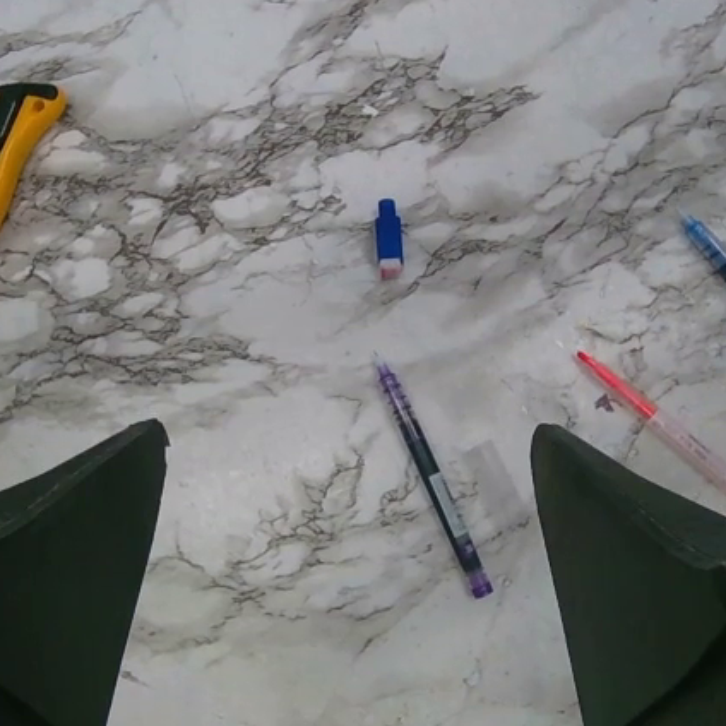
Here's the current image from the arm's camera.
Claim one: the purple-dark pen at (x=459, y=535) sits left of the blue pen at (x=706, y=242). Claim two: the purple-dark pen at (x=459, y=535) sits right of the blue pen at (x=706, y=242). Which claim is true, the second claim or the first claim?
the first claim
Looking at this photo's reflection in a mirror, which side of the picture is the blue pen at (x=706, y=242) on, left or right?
left
